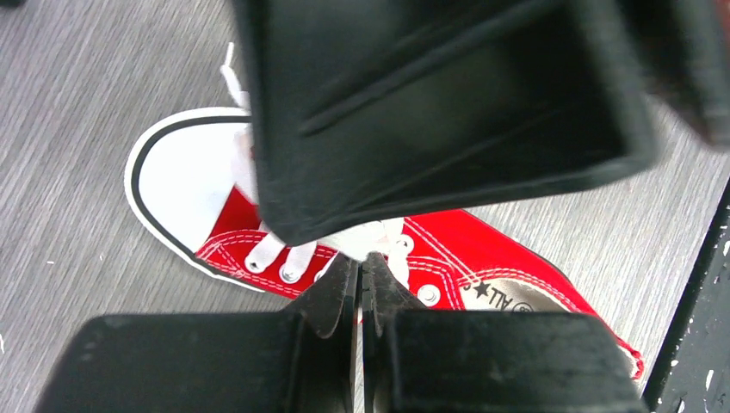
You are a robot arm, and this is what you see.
**Give the horizontal offset in the image from the fingertips to the shoe near (465, 268). In mm, please.**
48 right

**What's the range from the camera to the shoe near (465, 268)? In mm, please. Digits only.**
167

